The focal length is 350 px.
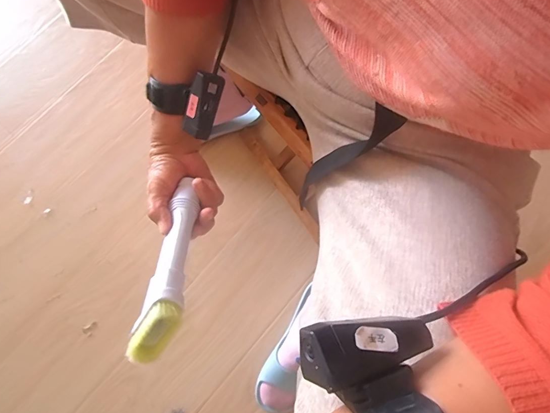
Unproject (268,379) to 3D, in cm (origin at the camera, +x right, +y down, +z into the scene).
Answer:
(-1.1, 30.3, 61.9)

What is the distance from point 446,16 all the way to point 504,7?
2.5 centimetres

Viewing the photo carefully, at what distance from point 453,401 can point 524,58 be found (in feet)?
0.536

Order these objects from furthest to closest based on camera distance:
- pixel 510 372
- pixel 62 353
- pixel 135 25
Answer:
pixel 62 353
pixel 135 25
pixel 510 372

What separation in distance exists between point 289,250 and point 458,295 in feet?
1.576

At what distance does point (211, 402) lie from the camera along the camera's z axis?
0.650 meters

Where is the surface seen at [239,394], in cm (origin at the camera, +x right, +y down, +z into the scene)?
(-6.5, 34.9, 65.5)

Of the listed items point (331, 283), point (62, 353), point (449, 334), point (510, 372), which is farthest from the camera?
point (62, 353)

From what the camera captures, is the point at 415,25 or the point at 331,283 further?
the point at 331,283

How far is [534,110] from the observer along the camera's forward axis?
176 mm

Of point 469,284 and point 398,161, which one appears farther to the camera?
point 398,161

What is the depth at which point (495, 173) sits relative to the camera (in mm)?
320

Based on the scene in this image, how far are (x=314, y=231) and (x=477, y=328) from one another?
49.5cm

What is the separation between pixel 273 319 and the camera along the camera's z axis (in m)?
0.688

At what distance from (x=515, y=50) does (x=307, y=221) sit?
21.85 inches

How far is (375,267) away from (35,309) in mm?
681

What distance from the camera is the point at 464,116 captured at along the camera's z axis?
206mm

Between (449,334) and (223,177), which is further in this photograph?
(223,177)

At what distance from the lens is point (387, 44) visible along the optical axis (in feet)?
0.700

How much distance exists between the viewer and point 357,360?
0.179 metres

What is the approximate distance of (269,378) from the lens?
61.8 centimetres

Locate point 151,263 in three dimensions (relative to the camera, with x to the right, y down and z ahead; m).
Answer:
(-0.254, 0.117, 0.728)

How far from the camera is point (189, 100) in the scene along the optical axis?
15.45 inches
